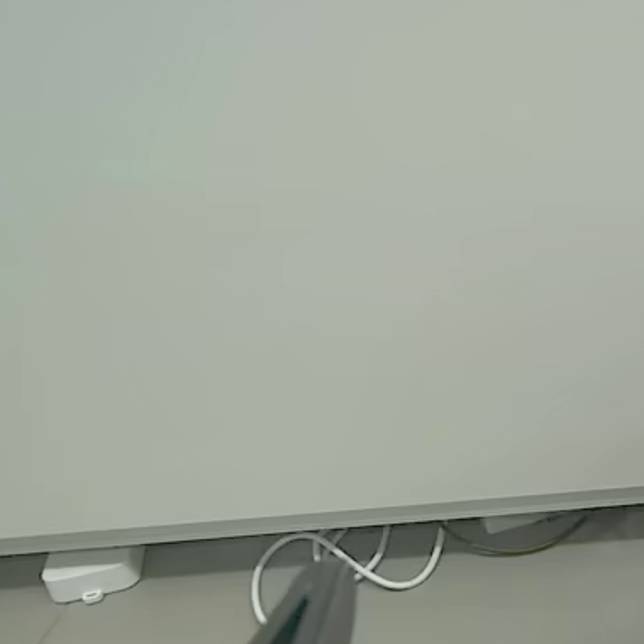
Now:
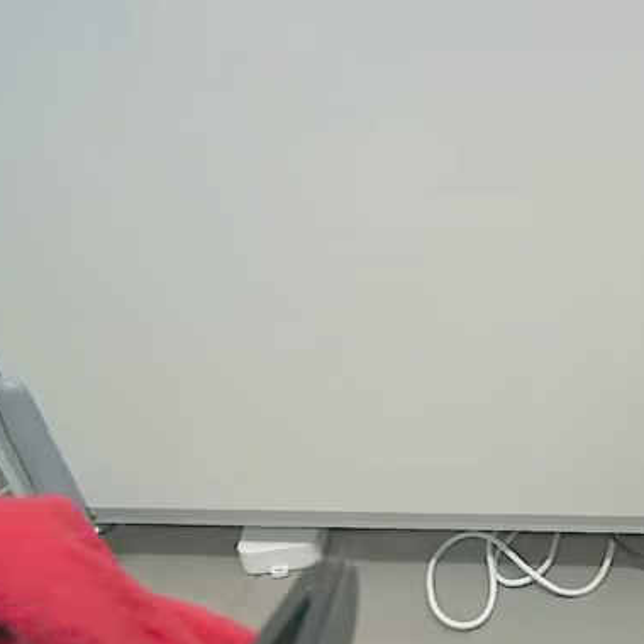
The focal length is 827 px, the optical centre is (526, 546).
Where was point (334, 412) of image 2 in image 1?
[124, 422]
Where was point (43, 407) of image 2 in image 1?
out of view
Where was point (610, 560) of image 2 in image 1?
[440, 548]
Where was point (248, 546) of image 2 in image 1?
[55, 573]
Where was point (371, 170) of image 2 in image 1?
[125, 161]
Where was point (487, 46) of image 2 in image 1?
[230, 24]
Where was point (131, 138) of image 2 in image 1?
out of view
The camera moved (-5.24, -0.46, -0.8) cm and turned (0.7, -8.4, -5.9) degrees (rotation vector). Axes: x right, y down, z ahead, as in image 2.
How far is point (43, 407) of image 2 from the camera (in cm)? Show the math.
In image 1: out of view, so can't triangulate
Estimated depth ≈ 85.4 cm
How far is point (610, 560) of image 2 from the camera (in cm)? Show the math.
In image 1: (440, 548)
Lens distortion: small
Corrected for the turn = (440, 548) rotated by (-0.7, 8.4, 5.9) degrees = (561, 555)
Disparity in x = 561 − 610 = -49 px
Pixels from centre = 561 − 526 = 35 px
Depth = (focal length × move right − pixels from centre × move ahead) / disparity = (827 × (-5.24) − 35 × (-0.8)) / (-49) = (-4333.48 − (-28)) / (-49) = -4305.48 / (-49) = 87.9 cm
